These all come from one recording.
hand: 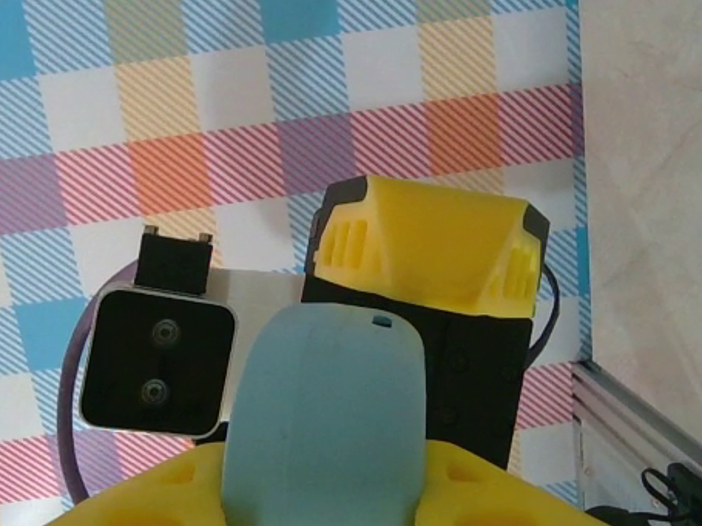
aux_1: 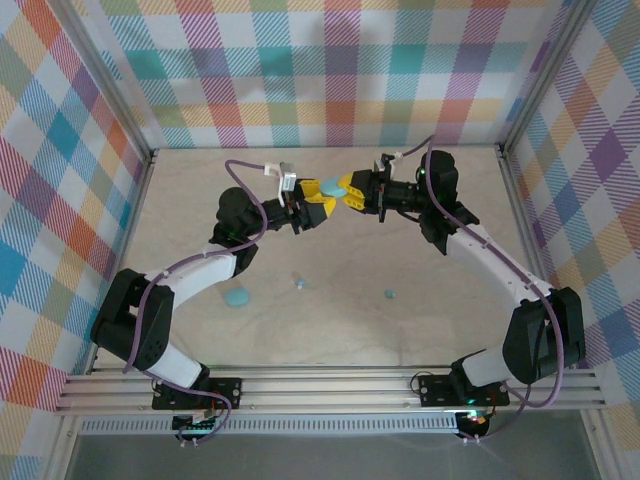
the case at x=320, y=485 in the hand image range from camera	7.4 centimeters
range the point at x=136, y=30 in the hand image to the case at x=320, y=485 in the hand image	70.0 centimeters
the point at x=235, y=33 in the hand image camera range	67.6 centimeters
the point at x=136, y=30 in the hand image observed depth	66.5 centimeters
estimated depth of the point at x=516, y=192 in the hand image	74.8 centimeters
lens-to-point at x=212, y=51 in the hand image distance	67.8 centimeters
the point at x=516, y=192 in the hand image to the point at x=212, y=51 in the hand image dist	39.6 centimeters
